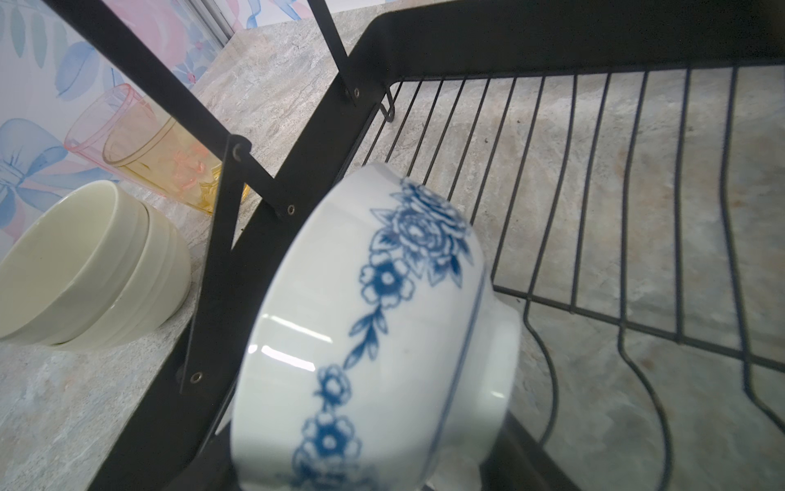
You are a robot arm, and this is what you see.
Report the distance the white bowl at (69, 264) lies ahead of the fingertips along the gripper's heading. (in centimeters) That'd be 13.1 centimeters.
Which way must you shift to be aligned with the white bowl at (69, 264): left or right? Should be left.
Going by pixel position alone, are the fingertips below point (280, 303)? Yes.
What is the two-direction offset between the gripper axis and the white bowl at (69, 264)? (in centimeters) You'd move 23.9 centimeters to the left and 2.4 centimeters down.
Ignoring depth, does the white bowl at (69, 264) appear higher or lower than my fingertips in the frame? In the frame, the white bowl at (69, 264) appears higher than the fingertips.
